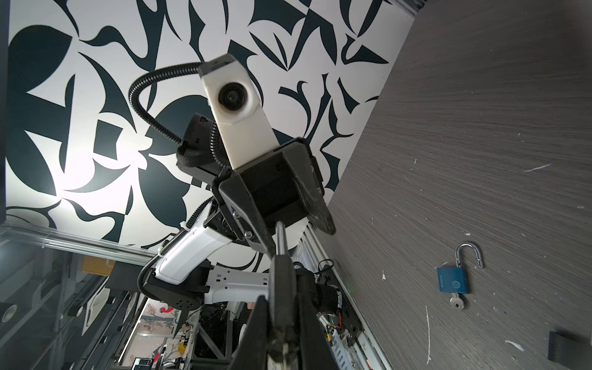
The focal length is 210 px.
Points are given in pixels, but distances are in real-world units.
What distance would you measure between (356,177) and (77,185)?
2.762 ft

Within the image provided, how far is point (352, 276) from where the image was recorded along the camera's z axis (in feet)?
1.744

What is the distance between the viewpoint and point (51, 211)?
0.631 m

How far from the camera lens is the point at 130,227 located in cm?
69.4

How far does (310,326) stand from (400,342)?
0.426 m

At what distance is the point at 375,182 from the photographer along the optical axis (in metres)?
0.553

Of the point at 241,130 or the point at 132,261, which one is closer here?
the point at 241,130

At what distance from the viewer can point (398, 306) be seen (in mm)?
399

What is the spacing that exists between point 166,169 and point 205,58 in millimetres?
332

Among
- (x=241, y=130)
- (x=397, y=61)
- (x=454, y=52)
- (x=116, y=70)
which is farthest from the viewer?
(x=397, y=61)

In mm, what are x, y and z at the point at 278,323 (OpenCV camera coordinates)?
(-1, 44, 71)

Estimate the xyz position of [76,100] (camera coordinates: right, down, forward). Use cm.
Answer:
(-55.0, -22.0, 55.4)

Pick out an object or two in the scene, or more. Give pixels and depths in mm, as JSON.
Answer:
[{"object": "black padlock", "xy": [281, 288], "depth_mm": 79}, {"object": "key", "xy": [456, 302], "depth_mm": 313}]

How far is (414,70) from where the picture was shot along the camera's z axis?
1.767 feet

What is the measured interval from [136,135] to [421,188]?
29.61 inches

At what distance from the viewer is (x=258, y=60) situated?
0.613 metres

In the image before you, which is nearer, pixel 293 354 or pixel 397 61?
pixel 293 354

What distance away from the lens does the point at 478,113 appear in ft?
1.204
